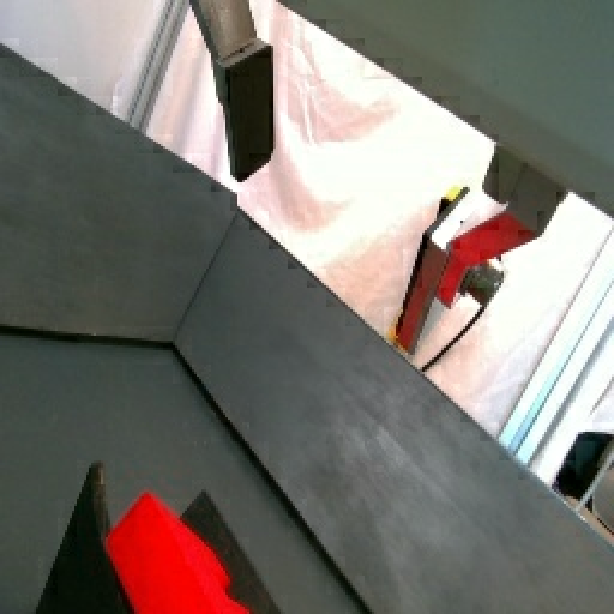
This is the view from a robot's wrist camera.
I need to know: is the point at [171, 284] nearer the camera than the point at [125, 596] is? Return a boolean.
false
The point at [416, 413] is how far from the camera?
43.0 cm
how about the point at [154, 408], is it farther than 22 cm from the camera
Return a boolean.
true
Quick one: depth of the point at [557, 521]?
36.8 cm
Now find how far the point at [416, 413] is from the point at [557, 521].
15.3 cm
Which one is farther, camera-wise: the point at [193, 425] or the point at [478, 149]?
the point at [478, 149]
Distance of the point at [193, 425] relative to the point at [154, 408]?
4.2 cm
